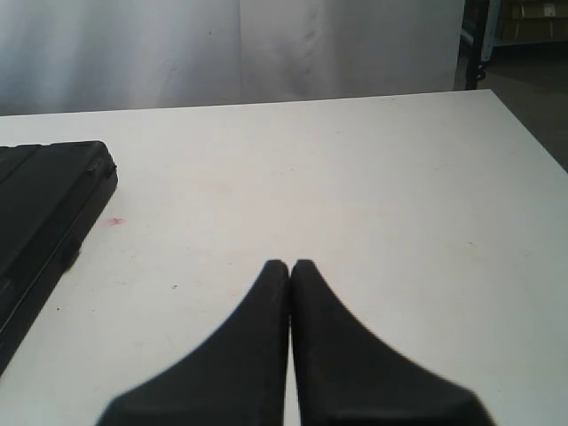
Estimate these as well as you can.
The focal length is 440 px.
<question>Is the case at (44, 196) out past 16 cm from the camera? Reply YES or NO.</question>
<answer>YES.</answer>
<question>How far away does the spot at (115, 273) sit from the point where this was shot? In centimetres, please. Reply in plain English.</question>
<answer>The range from the camera to the spot at (115, 273) is 39.0 cm.</answer>
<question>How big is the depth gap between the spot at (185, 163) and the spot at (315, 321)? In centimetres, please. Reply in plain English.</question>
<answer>The difference in camera distance, the spot at (185, 163) minus the spot at (315, 321), is 46.4 cm.</answer>
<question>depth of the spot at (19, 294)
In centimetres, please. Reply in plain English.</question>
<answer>Along the camera's viewing axis, the spot at (19, 294) is 32.3 cm out.</answer>
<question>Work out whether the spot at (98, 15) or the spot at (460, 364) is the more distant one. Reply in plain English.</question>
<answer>Out of the spot at (98, 15) and the spot at (460, 364), the one further from the camera is the spot at (98, 15).</answer>
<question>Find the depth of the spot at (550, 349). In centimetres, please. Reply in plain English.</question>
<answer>The estimated depth of the spot at (550, 349) from the camera is 30.5 cm.</answer>
